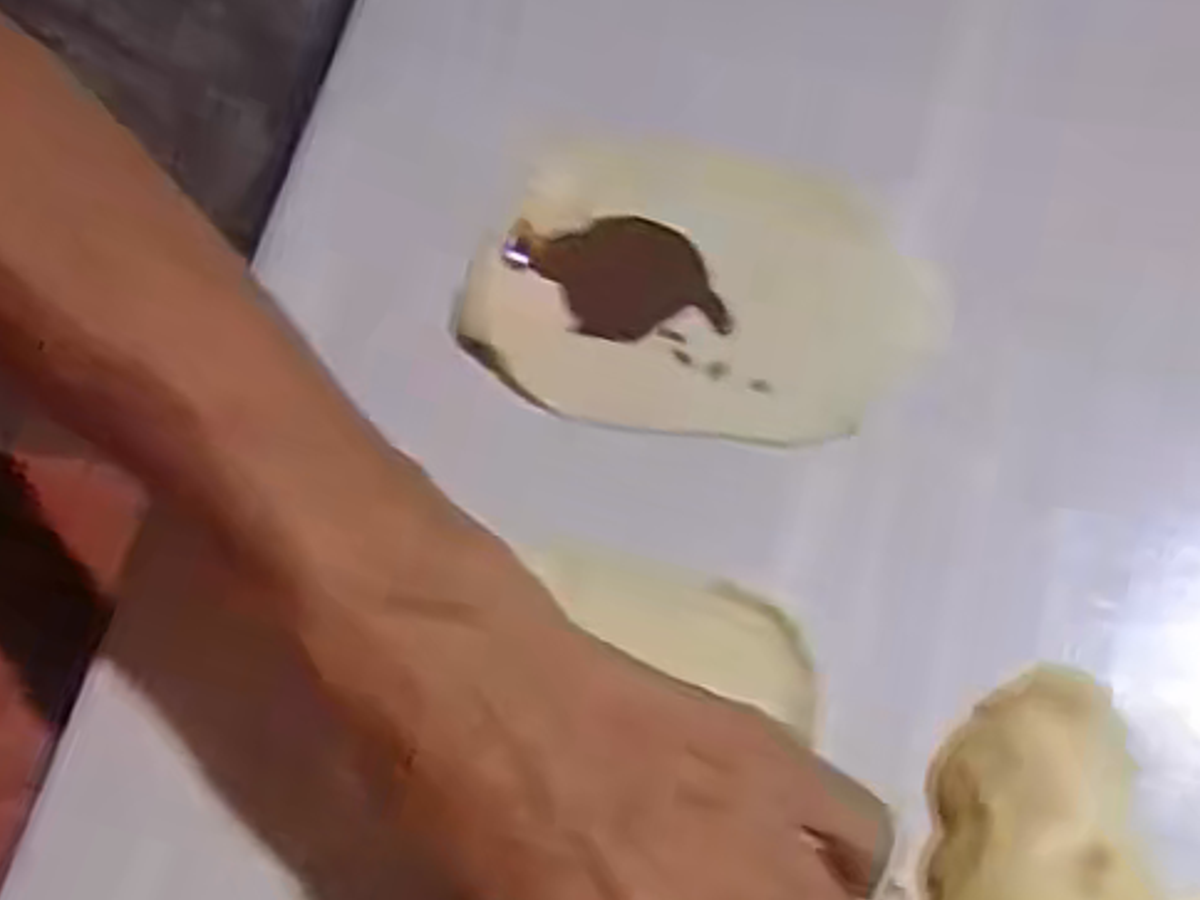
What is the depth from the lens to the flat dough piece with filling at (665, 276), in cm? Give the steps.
Edge pixels: (475, 255), (929, 336)
Actual size parallel to the image plane ≈ 14.6 cm
Apparent size = √((929 - 475)² + (336 - 255)²) = 461 px
Focal length ≈ 1380 px
Distance = focal length · actual size / apparent size = 1380 · 14.6 / 461 = 43.7 cm
